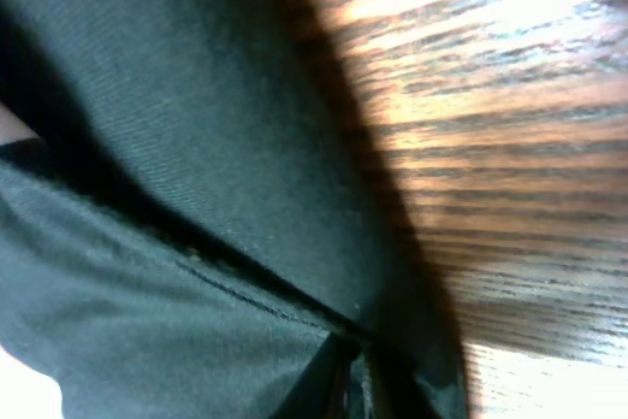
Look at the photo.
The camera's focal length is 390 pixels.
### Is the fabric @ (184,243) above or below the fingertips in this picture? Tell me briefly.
The fabric @ (184,243) appears above the fingertips in the picture.

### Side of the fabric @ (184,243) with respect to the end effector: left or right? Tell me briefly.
Confirmed: left.

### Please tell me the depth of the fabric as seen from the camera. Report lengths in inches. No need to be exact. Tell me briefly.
About 4 inches.

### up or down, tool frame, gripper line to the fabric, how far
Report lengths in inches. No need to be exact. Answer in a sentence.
Go 1 inch up.

